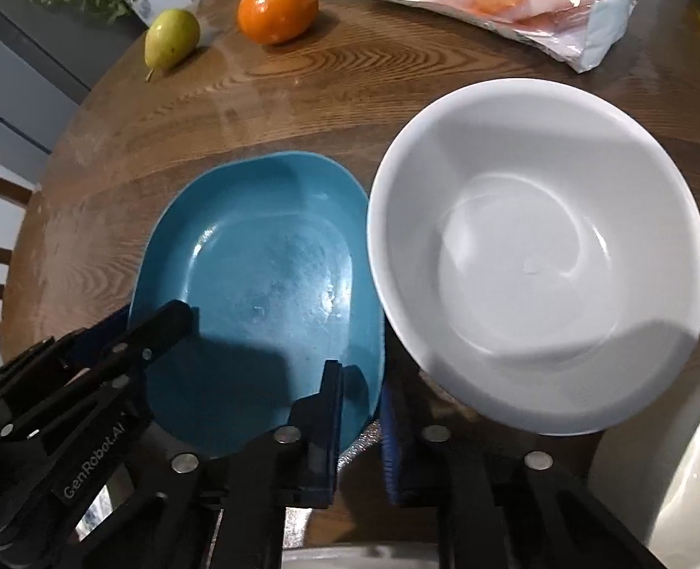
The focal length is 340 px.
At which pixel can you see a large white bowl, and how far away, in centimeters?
(539, 259), 11.8 centimeters

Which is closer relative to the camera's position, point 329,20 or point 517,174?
point 517,174

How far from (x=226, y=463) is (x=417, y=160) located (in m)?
0.10

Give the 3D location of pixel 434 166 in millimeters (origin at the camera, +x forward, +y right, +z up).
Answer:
(106, 28, 40)

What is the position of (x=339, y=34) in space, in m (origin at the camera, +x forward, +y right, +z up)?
(0.191, -0.009, 0.178)

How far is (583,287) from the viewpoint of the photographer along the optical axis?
0.11 m

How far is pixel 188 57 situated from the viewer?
0.24 meters

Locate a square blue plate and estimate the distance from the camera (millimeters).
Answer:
[262, 265], 153 millimeters

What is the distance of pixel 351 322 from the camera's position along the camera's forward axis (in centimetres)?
13.2

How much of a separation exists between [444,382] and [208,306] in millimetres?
122

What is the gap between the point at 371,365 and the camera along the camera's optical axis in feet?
0.38

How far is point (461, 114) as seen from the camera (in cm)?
9.8

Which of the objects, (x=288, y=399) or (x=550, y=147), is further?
(x=288, y=399)

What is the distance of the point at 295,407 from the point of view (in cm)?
9.5

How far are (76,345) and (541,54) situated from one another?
30.0 centimetres

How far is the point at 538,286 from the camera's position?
11.7cm

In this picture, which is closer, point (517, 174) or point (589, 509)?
point (589, 509)

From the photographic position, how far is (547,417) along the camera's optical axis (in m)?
0.07

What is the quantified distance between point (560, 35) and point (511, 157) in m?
0.09
